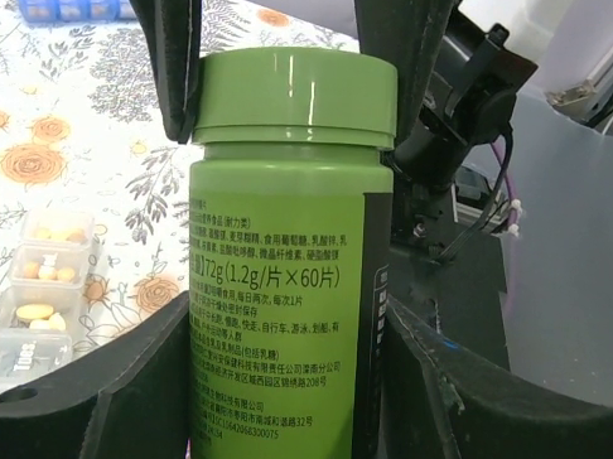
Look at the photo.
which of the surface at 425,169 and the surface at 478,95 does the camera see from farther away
The surface at 425,169
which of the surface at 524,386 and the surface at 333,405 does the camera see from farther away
The surface at 333,405
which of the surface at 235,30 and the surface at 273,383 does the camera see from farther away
The surface at 235,30
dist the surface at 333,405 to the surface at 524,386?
4.1 cm
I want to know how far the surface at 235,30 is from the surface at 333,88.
50.6 cm
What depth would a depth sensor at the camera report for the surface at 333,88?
9.8 cm
